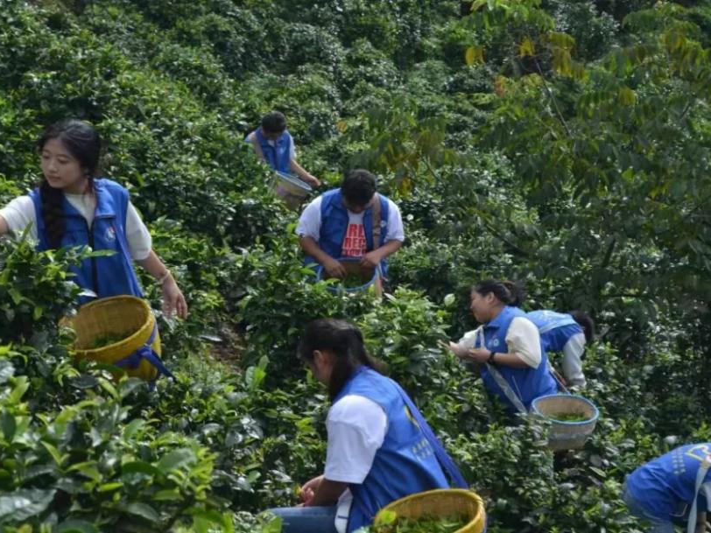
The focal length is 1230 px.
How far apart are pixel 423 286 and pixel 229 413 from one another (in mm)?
4760

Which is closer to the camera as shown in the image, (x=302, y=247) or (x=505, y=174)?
(x=302, y=247)

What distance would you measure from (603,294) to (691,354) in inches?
36.9

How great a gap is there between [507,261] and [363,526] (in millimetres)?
5404

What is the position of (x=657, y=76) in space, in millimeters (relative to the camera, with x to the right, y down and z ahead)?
(2213, -1394, 9097)

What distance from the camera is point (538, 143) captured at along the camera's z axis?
9.13 meters

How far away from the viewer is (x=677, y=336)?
9861 mm

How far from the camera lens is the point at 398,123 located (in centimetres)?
898

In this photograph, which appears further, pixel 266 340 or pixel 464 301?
pixel 464 301

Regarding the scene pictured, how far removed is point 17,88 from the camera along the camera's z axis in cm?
1046

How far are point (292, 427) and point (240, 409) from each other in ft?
1.47

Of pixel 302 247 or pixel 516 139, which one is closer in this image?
pixel 302 247

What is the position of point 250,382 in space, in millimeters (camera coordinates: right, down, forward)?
(-458, 506, 5395)

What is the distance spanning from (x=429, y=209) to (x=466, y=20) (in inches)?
102

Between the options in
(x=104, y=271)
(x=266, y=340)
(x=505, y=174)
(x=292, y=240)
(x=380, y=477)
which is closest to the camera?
(x=380, y=477)

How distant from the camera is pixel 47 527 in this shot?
3.20 metres

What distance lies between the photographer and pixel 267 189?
992cm

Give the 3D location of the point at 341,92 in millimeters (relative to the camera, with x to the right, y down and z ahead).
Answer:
(-201, -2416, 17109)

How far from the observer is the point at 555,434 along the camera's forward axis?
6489 mm

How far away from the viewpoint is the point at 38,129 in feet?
30.4

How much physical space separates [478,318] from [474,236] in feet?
9.26

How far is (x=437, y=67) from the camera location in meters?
19.6

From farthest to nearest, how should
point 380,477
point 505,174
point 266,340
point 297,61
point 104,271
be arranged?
point 297,61, point 505,174, point 266,340, point 104,271, point 380,477
